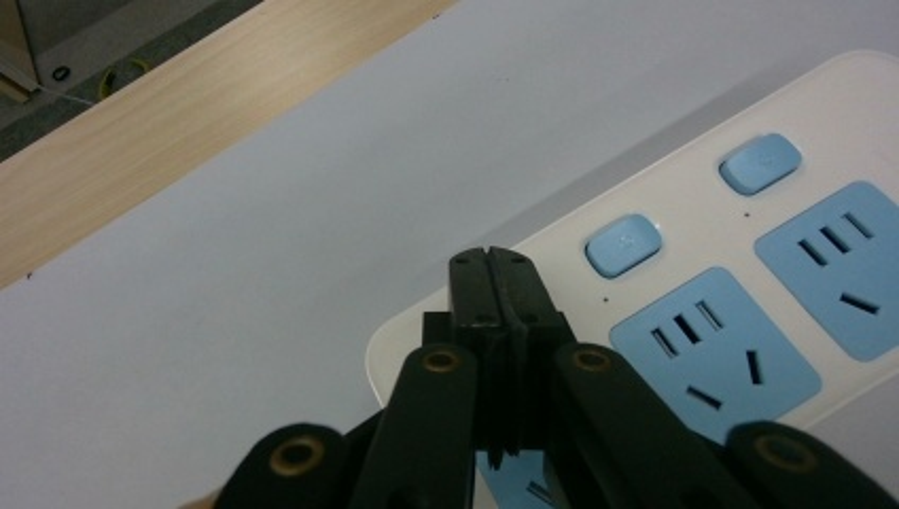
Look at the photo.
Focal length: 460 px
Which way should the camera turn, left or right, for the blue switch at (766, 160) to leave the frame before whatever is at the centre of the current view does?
left
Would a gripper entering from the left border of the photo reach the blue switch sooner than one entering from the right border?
no
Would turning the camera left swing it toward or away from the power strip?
away from
